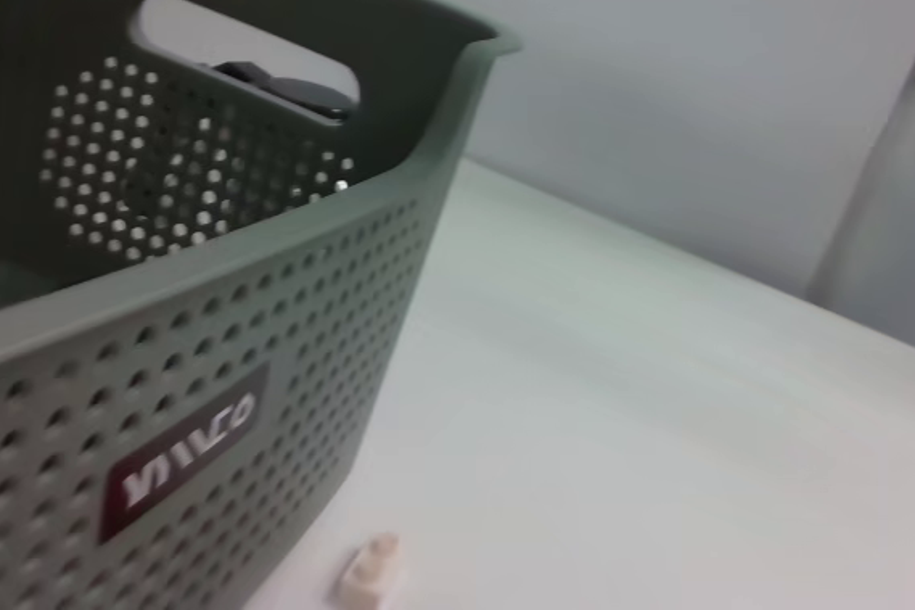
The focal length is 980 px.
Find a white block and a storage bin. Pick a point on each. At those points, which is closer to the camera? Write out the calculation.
White block: at (369, 573), depth ≈ 34.6 cm
Storage bin: at (203, 369), depth ≈ 22.1 cm
Compare the depths: 22.1 < 34.6
Closer: storage bin
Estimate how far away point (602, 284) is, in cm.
69.1
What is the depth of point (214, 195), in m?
0.433
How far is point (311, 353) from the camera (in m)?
0.278
